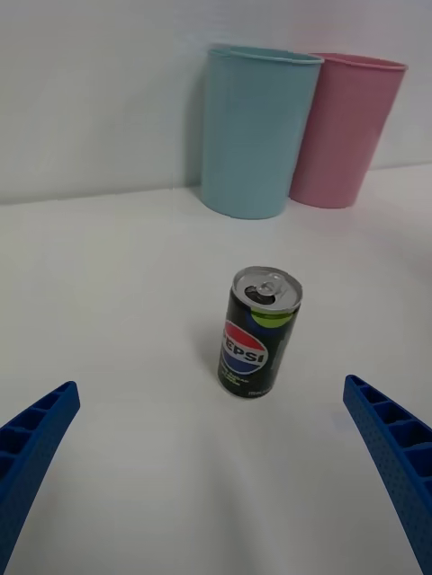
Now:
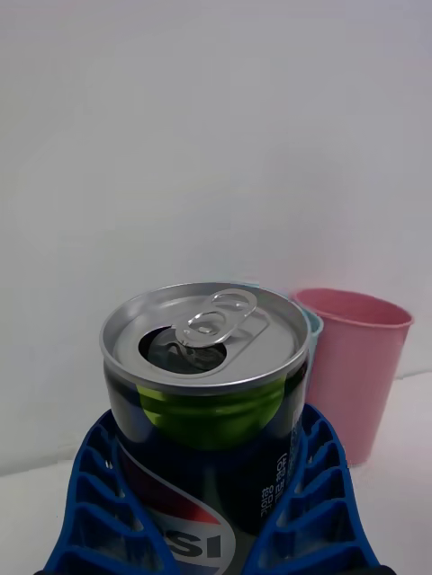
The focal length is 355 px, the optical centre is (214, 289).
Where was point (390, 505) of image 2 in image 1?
[362, 225]
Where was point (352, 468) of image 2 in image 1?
[338, 208]
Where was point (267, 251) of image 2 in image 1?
[282, 1]
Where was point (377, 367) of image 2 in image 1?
[369, 110]
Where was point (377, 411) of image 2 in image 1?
[364, 157]
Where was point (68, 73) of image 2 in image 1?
out of view
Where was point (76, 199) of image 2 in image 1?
out of view
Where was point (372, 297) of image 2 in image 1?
[377, 60]
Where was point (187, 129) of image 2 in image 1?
out of view
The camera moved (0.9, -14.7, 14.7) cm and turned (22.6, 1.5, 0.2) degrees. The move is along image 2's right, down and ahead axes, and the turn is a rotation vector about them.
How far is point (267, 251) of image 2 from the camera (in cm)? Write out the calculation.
Same point in image 1: (282, 1)
Lens distortion: too large to triangulate
Depth by eye ~ 52.3 cm
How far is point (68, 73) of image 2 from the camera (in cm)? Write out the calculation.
Same point in image 1: out of view, so can't triangulate
Depth by eye ~ 35.6 cm
